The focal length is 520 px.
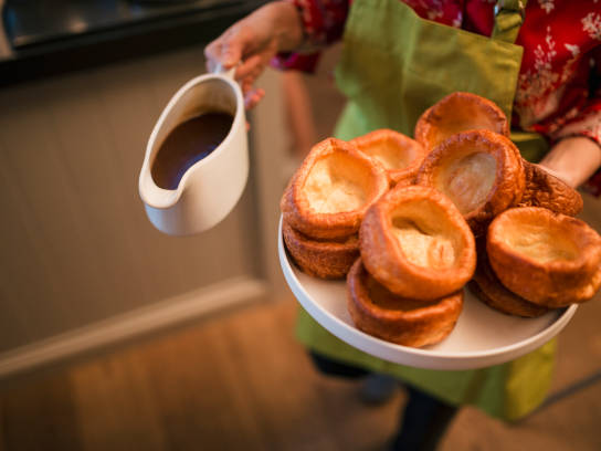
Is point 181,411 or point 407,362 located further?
point 181,411

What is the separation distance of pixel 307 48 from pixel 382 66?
0.18 meters

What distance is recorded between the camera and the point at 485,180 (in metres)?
0.57

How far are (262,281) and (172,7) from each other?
3.22ft

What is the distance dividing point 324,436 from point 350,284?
117 centimetres

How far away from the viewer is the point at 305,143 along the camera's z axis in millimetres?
2029

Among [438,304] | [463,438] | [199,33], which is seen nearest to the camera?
[438,304]

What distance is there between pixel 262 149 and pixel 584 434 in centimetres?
127

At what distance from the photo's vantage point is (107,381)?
1.68 metres

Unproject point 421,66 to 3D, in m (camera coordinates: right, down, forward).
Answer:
(0.18, -0.23, 0.74)

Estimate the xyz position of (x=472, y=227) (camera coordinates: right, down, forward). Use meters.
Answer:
(0.19, 0.00, 0.57)

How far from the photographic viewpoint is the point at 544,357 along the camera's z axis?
1.03m

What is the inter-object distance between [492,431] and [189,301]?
1.05 m

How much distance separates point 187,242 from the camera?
5.18 ft

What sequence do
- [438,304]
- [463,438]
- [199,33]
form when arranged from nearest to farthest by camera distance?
1. [438,304]
2. [199,33]
3. [463,438]

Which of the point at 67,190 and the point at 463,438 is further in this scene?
the point at 463,438

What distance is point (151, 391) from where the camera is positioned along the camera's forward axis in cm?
166

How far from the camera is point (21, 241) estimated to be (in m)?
1.34

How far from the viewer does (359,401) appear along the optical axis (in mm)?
1637

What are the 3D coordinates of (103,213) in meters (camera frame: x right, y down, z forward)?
(-0.52, -0.03, 1.38)

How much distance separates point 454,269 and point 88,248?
1.18 metres

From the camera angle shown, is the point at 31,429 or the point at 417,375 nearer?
the point at 417,375

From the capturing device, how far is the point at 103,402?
1.64 metres
